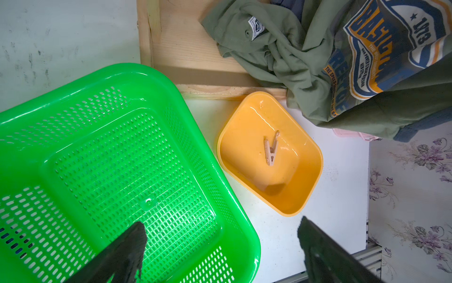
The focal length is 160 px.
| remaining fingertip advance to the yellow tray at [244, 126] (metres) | 0.27 |
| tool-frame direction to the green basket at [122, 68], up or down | up |
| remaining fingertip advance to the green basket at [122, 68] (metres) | 0.15 |
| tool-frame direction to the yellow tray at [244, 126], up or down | down |
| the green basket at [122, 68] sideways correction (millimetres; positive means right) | -125 |
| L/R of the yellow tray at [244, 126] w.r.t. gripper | right |
